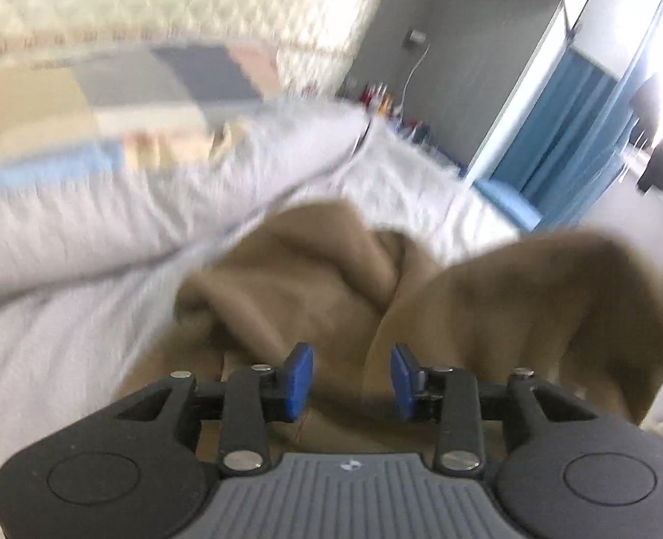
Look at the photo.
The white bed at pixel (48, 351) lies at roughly 23.0 centimeters from the camera.
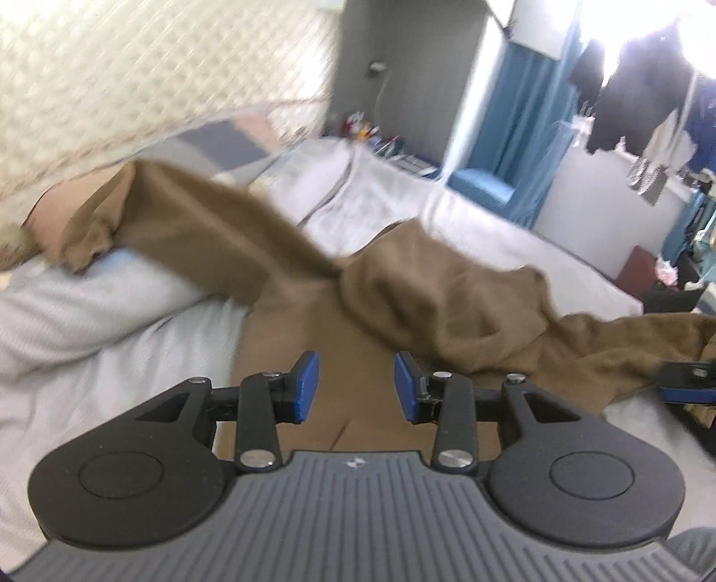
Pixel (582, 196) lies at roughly 200.8 centimeters from the camera.
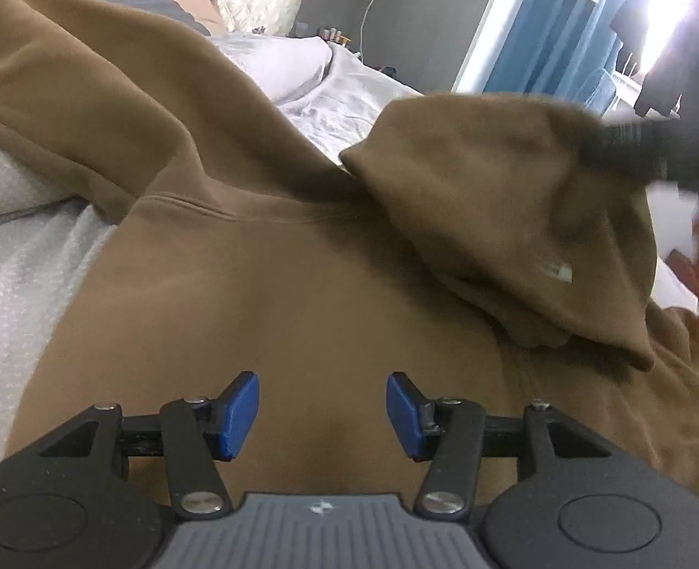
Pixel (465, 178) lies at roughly 23.8 centimeters from the camera.
